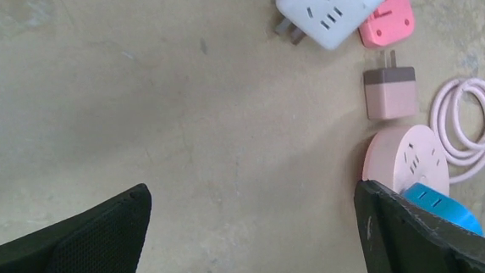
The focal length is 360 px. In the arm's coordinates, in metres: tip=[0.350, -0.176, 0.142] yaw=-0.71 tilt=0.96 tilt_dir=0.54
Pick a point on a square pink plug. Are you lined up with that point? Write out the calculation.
Square pink plug: at (387, 26)
Going straight down, the gripper lands at: (192, 168)
Offset right in the picture ≈ 0.165 m
Offset up in the picture ≈ 0.124 m
Picture right, in the arm's axes = (cos(yaw), sin(yaw)) = (cos(-0.71), sin(-0.71)) = (0.758, -0.652)
Picture up, in the arm's axes = (-sin(yaw), cos(yaw)) = (0.652, 0.758)
Move = offset right × picture right + offset up × picture up = 0.165 × (0.758, -0.652) + 0.124 × (0.652, 0.758) = (0.206, -0.014) m
New position = tip + move = (0.350, -0.176) + (0.206, -0.014) = (0.556, -0.190) m
Distance to move = √(0.206² + (-0.014)²) = 0.206 m
Lined up (within 0.02 m)? 0.206 ≥ 0.02, so no
